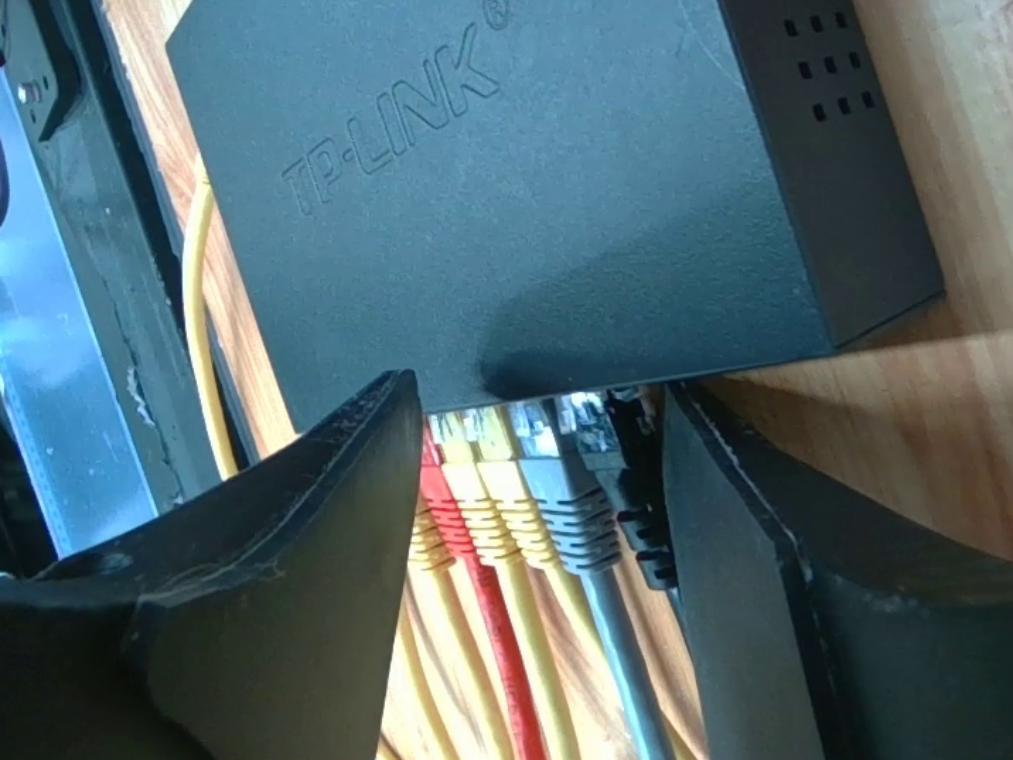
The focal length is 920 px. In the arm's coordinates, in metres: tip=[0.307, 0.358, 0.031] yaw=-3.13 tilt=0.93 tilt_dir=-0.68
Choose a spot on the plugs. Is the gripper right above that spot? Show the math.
Plugs: at (518, 507)
Where the gripper would land: (546, 395)
Gap right in the image ≈ -0.001 m
Gap up in the image ≈ -0.019 m
Image right, in the arm's axes = (cos(yaw), sin(yaw)) = (cos(-3.13), sin(-3.13)) = (-1.000, -0.012)
Image up, in the arm's axes = (-sin(yaw), cos(yaw)) = (0.012, -1.000)
Move = gap right × image right + gap up × image up = -0.001 × (-1.000, -0.012) + (-0.019) × (0.012, -1.000) = (0.001, 0.019) m
Target = tip + move = (0.307, 0.358) + (0.001, 0.019) = (0.308, 0.377) m
Distance to move = √(0.001² + 0.019²) = 0.019 m
Lined up (within 0.02 m)? 0.019 < 0.02, so yes
